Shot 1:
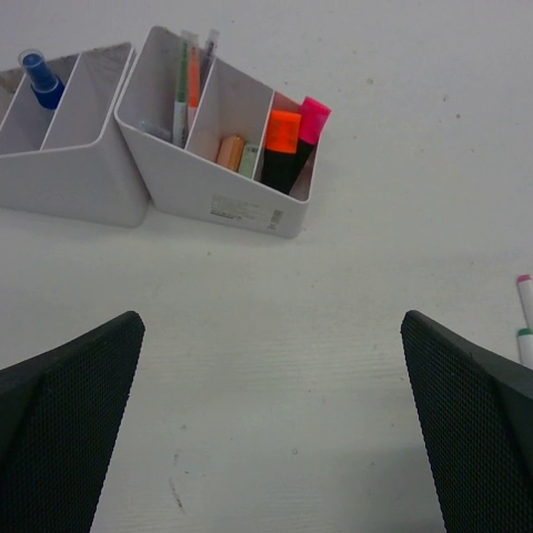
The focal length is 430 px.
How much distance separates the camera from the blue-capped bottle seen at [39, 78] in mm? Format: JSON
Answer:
{"value_mm": 313}
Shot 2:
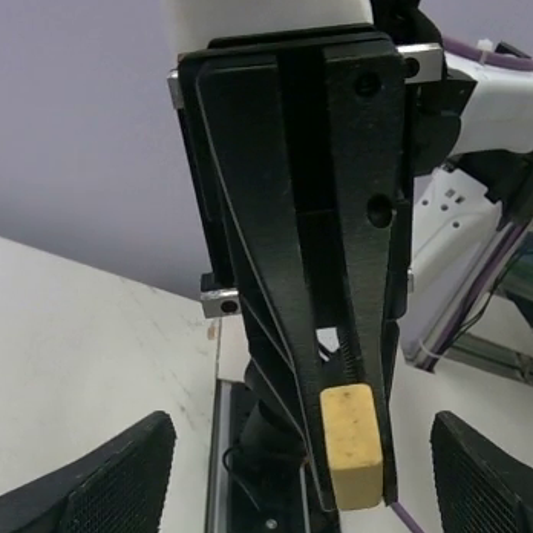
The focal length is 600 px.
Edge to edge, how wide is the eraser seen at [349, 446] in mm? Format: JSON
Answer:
{"value_mm": 14}
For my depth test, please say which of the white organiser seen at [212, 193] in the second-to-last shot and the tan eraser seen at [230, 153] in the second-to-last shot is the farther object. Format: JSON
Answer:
{"value": "tan eraser"}
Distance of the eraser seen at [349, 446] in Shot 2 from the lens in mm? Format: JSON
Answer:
{"value_mm": 153}
